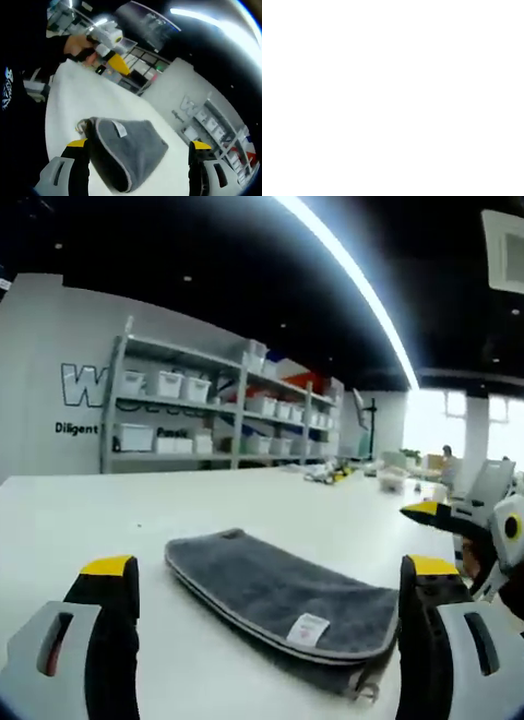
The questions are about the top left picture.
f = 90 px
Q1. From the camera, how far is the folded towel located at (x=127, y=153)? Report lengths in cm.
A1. It's about 16.0 cm away.

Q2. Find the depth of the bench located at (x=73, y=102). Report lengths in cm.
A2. Depth: 21.7 cm.

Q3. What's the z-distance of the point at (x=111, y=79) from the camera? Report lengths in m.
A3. It's 2.366 m away.

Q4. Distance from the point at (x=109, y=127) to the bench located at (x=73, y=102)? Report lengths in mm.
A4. I get 134 mm.

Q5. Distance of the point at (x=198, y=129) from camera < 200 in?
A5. Yes.

